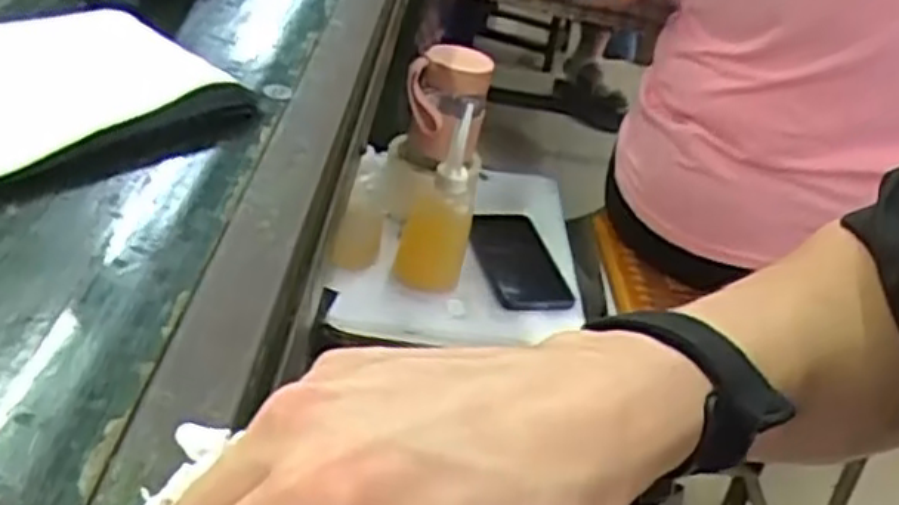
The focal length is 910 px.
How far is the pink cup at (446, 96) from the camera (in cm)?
91.1
